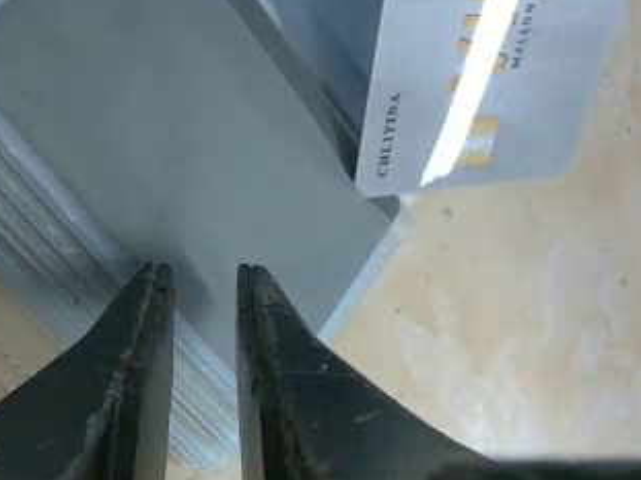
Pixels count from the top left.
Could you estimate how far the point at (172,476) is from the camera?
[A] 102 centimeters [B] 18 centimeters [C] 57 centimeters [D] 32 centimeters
B
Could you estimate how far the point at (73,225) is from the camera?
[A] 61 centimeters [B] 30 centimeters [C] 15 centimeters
C
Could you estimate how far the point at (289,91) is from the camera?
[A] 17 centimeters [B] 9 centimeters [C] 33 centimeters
A
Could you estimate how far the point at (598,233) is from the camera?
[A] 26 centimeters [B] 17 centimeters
A
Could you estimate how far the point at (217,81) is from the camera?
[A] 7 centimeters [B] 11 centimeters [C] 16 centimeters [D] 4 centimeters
C
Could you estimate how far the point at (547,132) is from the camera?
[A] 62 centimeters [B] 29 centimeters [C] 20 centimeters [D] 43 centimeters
C
